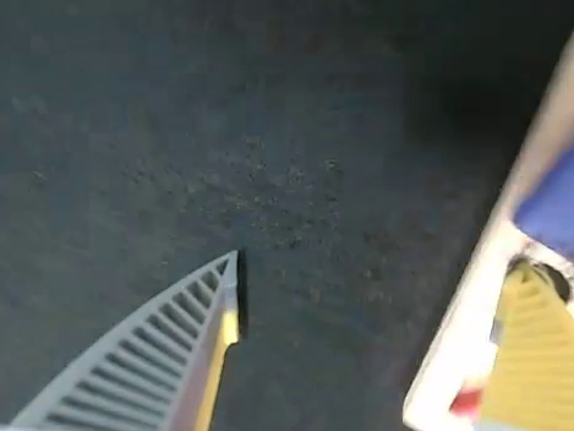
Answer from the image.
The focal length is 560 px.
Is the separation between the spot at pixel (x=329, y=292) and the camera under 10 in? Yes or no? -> Yes
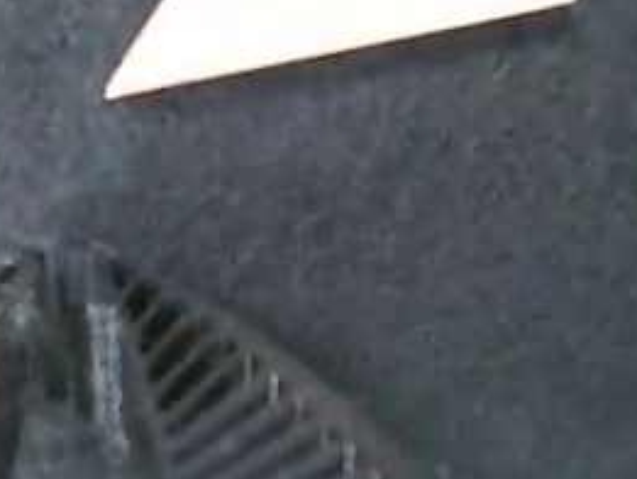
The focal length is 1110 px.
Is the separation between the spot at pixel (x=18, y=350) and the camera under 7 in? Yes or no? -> Yes
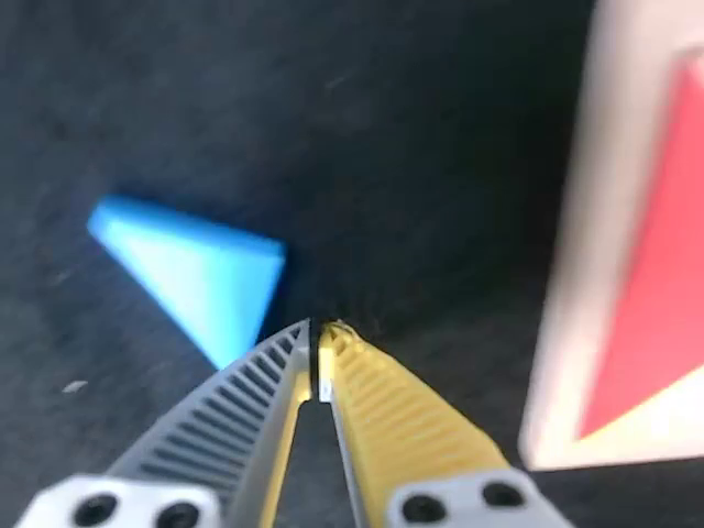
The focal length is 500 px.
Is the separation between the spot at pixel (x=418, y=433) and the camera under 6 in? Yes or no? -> Yes
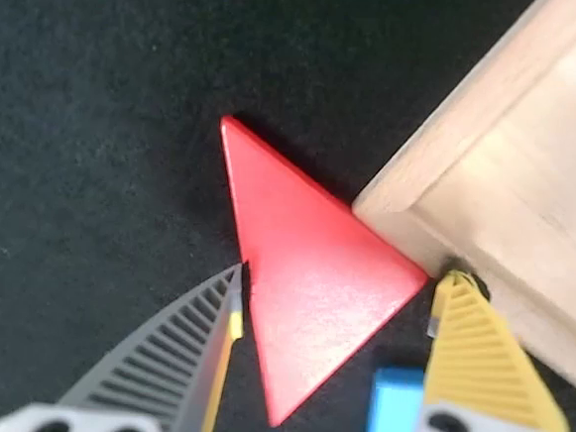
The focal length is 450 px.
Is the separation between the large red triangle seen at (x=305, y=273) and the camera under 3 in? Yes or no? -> No
